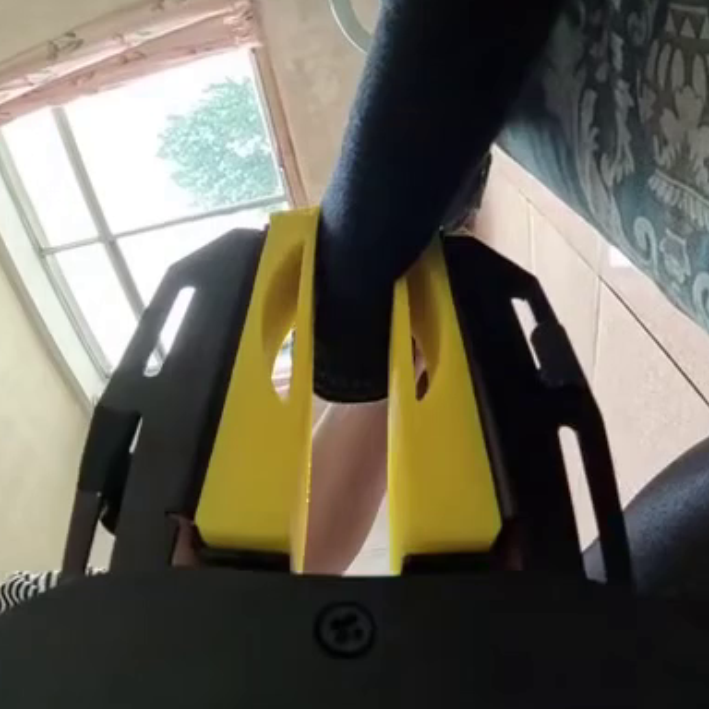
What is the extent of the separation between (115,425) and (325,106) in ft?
10.256

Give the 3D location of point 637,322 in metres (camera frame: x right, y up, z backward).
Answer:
(0.863, 0.065, -1.457)

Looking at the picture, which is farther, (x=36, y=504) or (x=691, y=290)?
(x=36, y=504)

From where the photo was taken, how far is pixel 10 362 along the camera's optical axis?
11.427 ft

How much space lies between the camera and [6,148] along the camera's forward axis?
3.088m

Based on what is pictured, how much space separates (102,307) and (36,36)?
2.286 meters

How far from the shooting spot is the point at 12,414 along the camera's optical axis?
11.308 ft

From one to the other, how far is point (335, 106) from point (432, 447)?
3.119 metres

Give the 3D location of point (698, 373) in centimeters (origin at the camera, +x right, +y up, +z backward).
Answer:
(89.0, -9.2, -119.6)

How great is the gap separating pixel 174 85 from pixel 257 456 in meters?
3.381

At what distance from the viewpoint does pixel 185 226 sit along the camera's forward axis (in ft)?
11.646

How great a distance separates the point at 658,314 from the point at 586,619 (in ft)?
5.029

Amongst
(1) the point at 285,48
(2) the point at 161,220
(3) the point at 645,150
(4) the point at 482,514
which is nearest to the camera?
(4) the point at 482,514

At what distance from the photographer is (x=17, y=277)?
3.560m

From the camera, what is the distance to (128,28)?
2.361 meters

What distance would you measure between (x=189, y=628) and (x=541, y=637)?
37 millimetres

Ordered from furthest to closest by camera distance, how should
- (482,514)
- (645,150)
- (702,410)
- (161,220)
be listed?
(161,220) > (702,410) > (645,150) > (482,514)

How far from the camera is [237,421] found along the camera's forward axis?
0.078 meters

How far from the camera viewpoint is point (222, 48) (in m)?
2.510

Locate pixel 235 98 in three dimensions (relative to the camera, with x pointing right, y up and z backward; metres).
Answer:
(-0.754, 1.558, -2.892)

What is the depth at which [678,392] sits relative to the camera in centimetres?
131.7

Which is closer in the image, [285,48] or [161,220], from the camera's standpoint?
[285,48]

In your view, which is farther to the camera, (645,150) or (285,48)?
(285,48)
